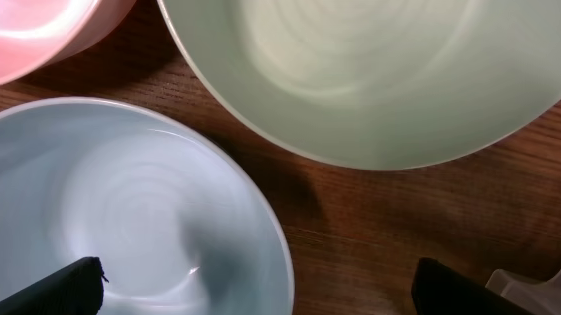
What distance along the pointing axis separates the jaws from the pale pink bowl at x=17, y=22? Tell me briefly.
About 66 millimeters.
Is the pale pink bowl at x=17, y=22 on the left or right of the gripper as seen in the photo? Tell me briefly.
Left, that's it.
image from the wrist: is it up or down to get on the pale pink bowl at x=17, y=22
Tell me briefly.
Needs to go up.
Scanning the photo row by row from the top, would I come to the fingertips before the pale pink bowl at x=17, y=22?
No.
